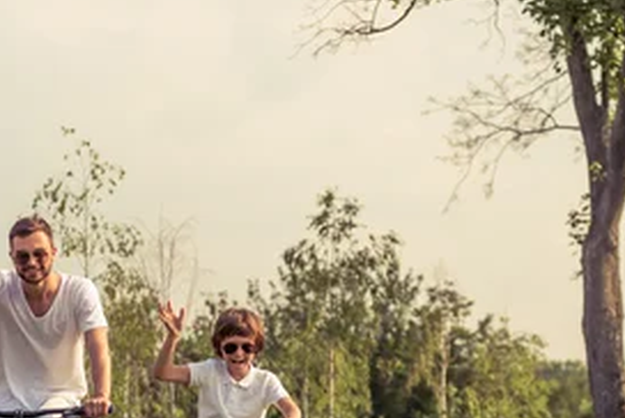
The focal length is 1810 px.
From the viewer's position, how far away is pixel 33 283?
10.2 m

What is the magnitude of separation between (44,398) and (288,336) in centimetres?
4665

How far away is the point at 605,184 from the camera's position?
34.4 m

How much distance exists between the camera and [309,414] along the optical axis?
211 ft

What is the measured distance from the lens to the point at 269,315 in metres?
68.4

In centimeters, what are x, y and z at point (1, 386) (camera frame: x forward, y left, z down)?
(1029, 174, 100)

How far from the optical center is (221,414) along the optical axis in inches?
415

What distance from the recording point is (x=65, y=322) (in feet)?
33.7

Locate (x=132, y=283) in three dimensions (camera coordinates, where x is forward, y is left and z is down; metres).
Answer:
(55.78, 5.49, 2.29)

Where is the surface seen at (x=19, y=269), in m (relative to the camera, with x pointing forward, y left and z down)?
(10.14, 1.61, 0.34)

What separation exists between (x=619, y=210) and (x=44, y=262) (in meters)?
25.2

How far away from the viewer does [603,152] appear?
1367 inches

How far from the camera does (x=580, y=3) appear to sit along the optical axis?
30336 millimetres

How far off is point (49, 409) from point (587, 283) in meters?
25.0

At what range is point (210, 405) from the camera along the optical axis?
1061 centimetres
